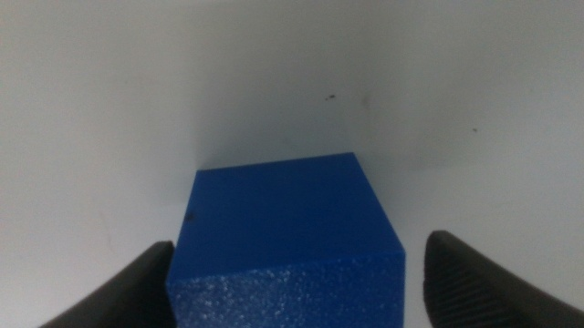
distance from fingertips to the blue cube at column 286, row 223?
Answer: 2.3 cm
